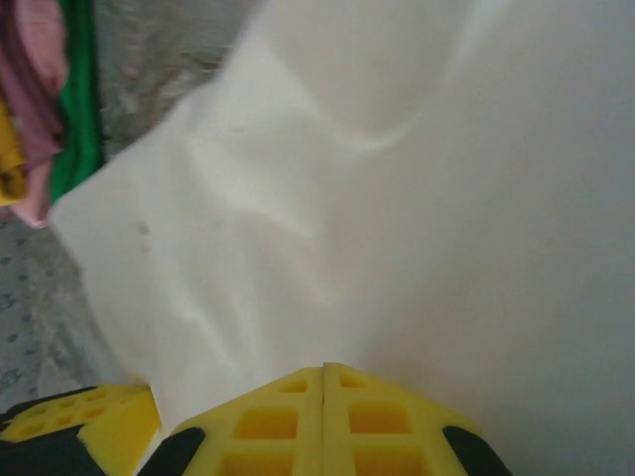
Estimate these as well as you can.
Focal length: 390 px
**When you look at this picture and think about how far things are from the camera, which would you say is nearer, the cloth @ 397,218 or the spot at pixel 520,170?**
The nearer one is the spot at pixel 520,170.

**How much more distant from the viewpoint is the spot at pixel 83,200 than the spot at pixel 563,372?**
Estimated 19.2cm.

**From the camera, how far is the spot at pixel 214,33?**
Depth: 19.2cm.

